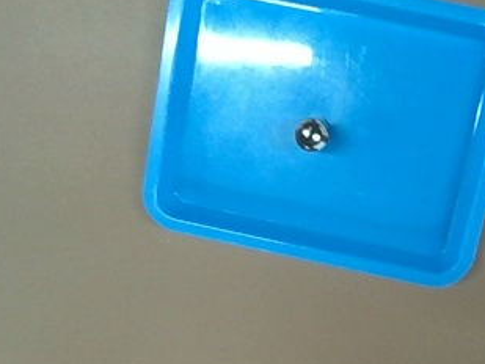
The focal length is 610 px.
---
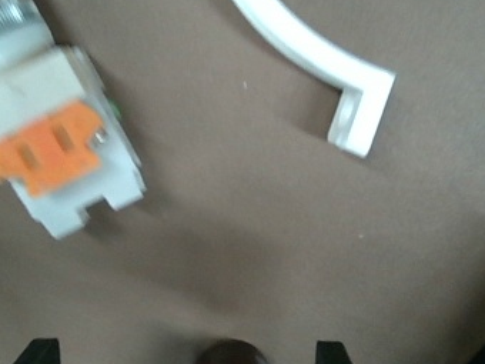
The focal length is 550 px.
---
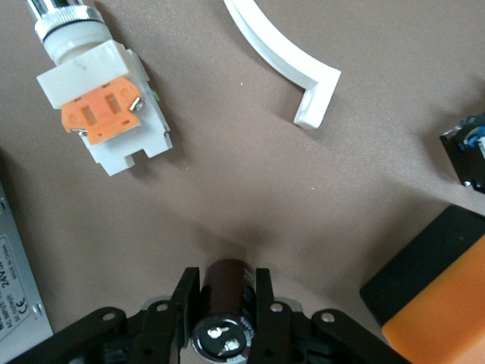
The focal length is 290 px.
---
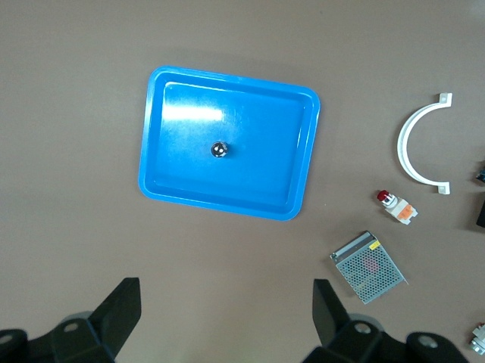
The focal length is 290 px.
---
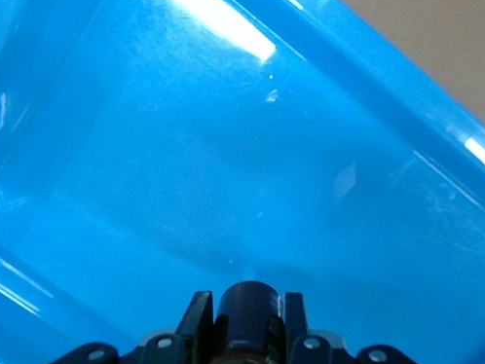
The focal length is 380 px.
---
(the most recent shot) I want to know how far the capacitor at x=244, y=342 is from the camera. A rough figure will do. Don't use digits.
one hundred twenty-eight millimetres
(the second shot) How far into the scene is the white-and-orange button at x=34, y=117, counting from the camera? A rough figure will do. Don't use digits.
one hundred fifty-three millimetres
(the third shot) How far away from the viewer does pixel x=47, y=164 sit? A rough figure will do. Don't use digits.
one hundred fifty-six millimetres
